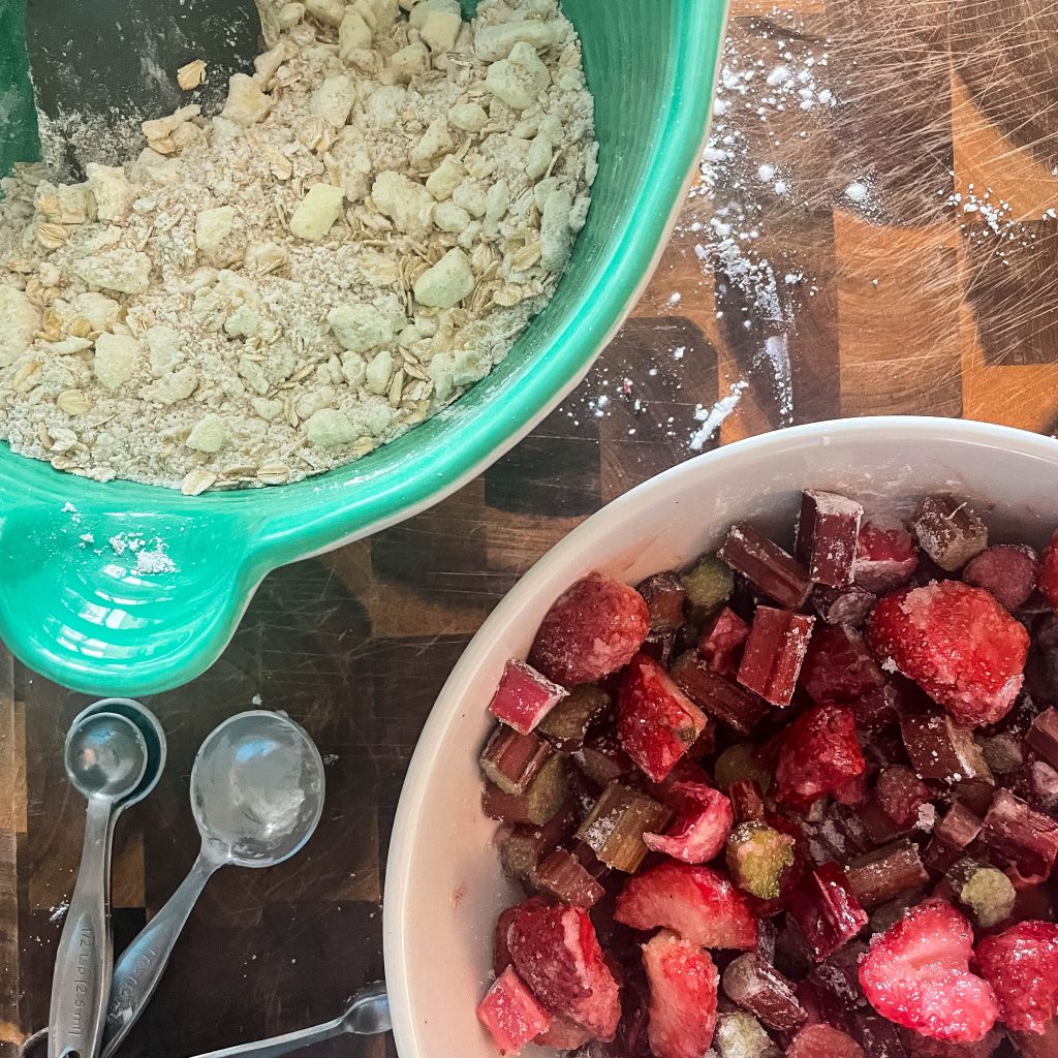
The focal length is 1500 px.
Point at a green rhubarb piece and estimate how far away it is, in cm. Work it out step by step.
Pixel: (758, 858)
Opposite edges: (753, 819), (764, 899)
Size in pixels = √((764 - 753)² + (899 - 819)²) = 81 px
Real size ≈ 1.9 cm
Distance = focal length · real size / size in pixels = 1500 · 1.9 / 81 = 35.2 cm
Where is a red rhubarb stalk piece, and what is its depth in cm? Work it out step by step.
Pixel: (775, 653)
Opposite edges: (764, 699), (785, 610)
Size in pixels = √((785 - 764)² + (699 - 610)²) = 91 px
Real size ≈ 2.2 cm
Distance = focal length · real size / size in pixels = 1500 · 2.2 / 91 = 36.3 cm
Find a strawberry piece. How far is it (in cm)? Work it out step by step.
Pixel: (954, 649)
Opposite edges: (879, 602), (1019, 689)
Size in pixels = √((1019 - 879)² + (689 - 602)²) = 165 px
Real size ≈ 3.9 cm
Distance = focal length · real size / size in pixels = 1500 · 3.9 / 165 = 35.5 cm
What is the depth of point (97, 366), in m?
0.349
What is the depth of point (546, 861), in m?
0.364
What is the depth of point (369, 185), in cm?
35.7
